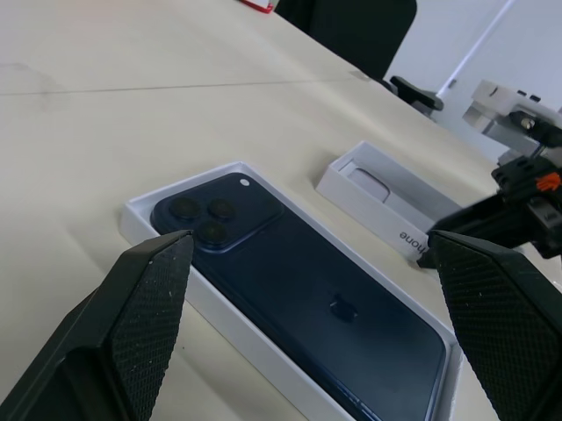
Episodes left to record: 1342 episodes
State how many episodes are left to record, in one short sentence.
There are 1342 episodes left to record.

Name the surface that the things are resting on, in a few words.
A light cream tabletop

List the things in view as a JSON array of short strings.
["dark blue phone", "white open box holding the phone", "white box part with iPhone lettering", "black gripper fingers in the foreground", "another robot gripper with dark fingers", "table", "black chair"]

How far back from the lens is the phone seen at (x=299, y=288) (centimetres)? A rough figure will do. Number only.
17

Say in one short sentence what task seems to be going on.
Robot grippers seem to be unpacking or packing a phone in its box.

